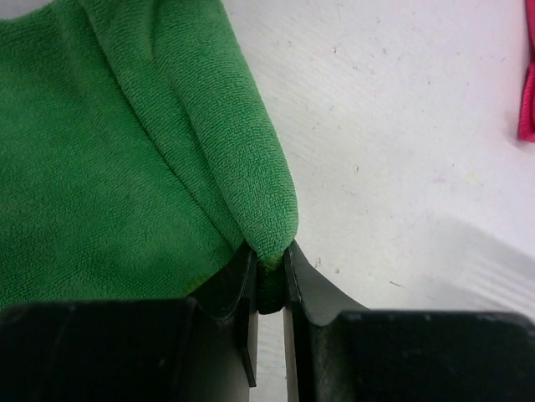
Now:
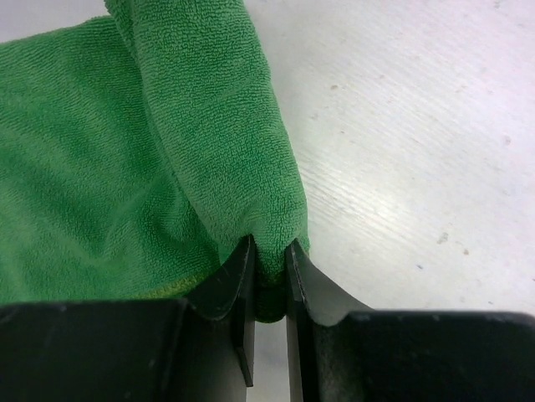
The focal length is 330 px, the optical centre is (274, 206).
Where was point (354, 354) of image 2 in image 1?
on the gripper
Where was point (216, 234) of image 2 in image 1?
moved
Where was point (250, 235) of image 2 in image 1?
moved
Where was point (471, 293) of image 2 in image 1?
hidden
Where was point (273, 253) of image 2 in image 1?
moved
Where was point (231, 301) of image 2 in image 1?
on the gripper
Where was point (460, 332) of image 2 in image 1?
on the gripper
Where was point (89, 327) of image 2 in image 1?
on the gripper
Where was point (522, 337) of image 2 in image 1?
on the gripper
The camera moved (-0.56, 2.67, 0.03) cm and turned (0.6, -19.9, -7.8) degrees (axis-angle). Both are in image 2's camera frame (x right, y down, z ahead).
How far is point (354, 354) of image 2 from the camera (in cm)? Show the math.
Match in image 1: it moves with the camera, so can't triangulate
Depth by eye ~ 3.6 cm
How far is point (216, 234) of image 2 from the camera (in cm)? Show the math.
Match in image 1: it moved, so can't triangulate
Depth by eye ~ 14.4 cm
